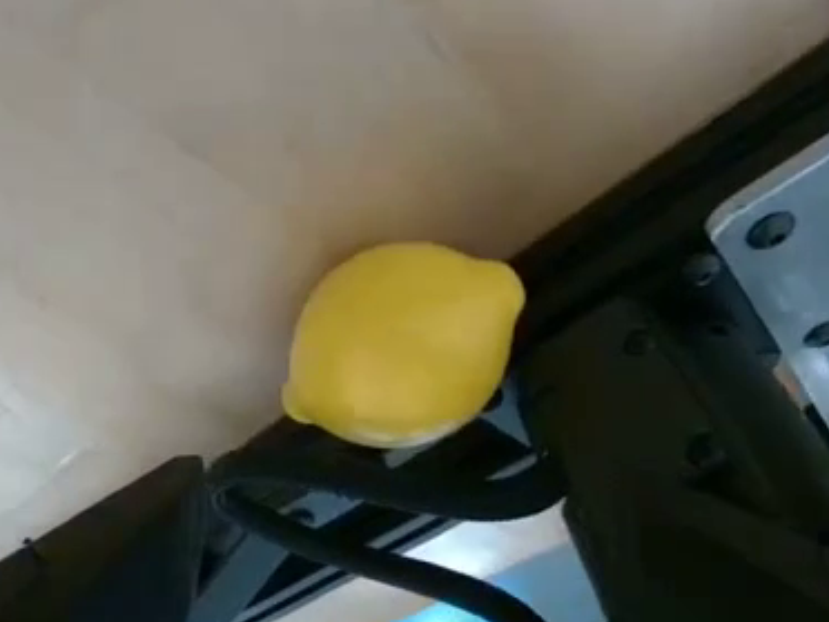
The hand-frame displacement from the fingertips to the yellow lemon located at (404, 326) is 7 millimeters to the right, 7 millimeters up and 54 millimeters forward.
